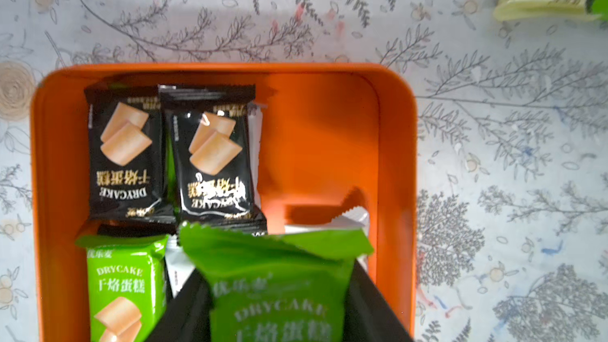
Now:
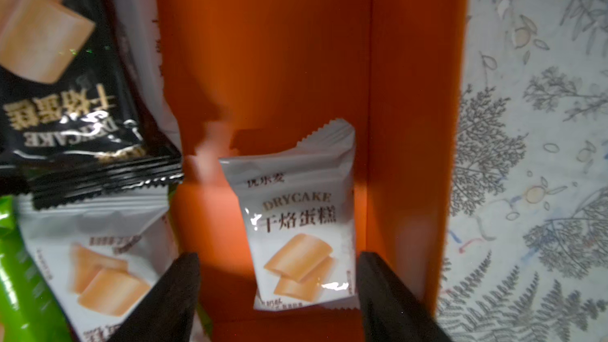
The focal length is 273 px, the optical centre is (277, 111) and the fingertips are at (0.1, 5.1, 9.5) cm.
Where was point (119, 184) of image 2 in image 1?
[231, 234]
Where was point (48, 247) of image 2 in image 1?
[181, 270]
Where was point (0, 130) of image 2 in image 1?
[182, 197]
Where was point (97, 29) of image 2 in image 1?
[242, 151]
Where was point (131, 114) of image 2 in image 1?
[249, 194]
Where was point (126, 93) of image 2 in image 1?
[248, 183]
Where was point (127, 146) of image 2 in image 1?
[242, 212]
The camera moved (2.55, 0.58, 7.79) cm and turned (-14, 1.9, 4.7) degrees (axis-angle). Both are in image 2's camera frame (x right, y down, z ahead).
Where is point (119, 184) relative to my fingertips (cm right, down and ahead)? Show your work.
Match in image 1: (231, 234)
Lens distortion: small
With the camera's turn undone = (231, 234) rotated by (14, -1.9, -4.7) degrees = (232, 164)
Shift in x = 232 − 119 = 113 px
Pixels from centre = 232 − 277 = -45 px
Depth = (focal length × move right − pixels from centre × move ahead) / shift = (273 × 2.55 − (-45) × 7.79) / 113 = (696.15 − (-350.55)) / 113 = 1046.7 / 113 = 9.3 cm
Right of the camera ≈ -5.4 cm
Down from the camera ≈ 2.3 cm
Offset = (right, down, depth) − fingertips = (-5.4, 2.3, 9.3) − (0.1, 5.1, 9.5) = (-5.5, -2.8, -0.2) cm
Between the fingers? no
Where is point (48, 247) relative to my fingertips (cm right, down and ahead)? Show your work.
Match in image 1: (181, 270)
Lens distortion: small
With the camera's turn undone = (181, 270) rotated by (14, -1.9, -4.7) degrees = (191, 198)
Shift in x = 191 − 48 = 143 px
Pixels from centre = 191 − 277 = -86 px
Depth = (focal length × move right − pixels from centre × move ahead) / shift = (273 × 2.55 − (-86) × 7.79) / 143 = (696.15 − (-669.94)) / 143 = 1366.09 / 143 = 9.6 cm
Right of the camera ≈ -8.1 cm
Down from the camera ≈ 4.4 cm
Offset = (right, down, depth) − fingertips = (-8.1, 4.4, 9.6) − (0.1, 5.1, 9.5) = (-8.2, -0.7, 0.1) cm
Between the fingers? no
